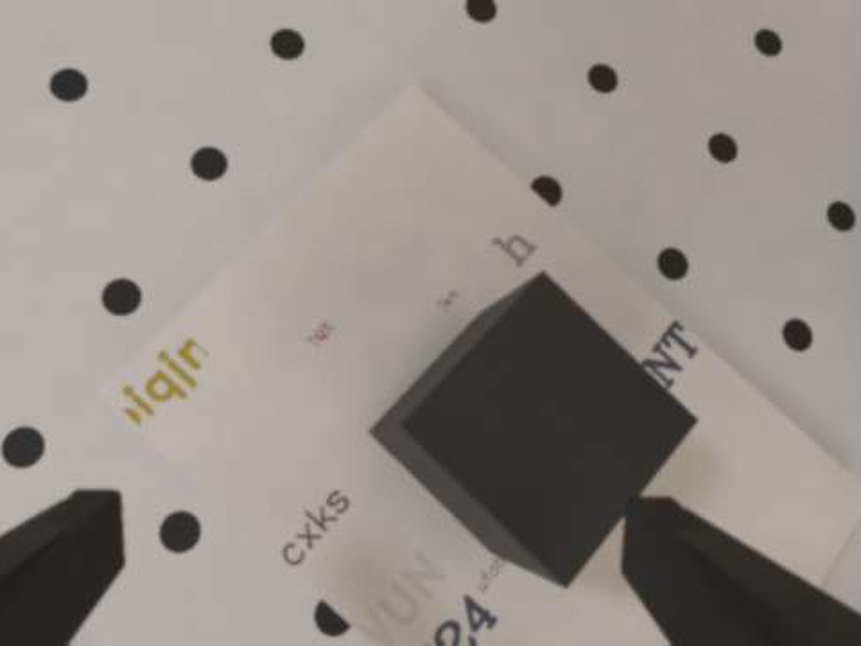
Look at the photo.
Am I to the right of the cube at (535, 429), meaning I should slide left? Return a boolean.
false
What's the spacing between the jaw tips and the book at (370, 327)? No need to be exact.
87 millimeters
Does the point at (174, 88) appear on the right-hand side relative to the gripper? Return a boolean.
false
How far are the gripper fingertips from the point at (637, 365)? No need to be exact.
76 millimeters
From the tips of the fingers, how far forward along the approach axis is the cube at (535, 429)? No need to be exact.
33 millimeters
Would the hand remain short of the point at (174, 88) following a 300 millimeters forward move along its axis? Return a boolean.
false
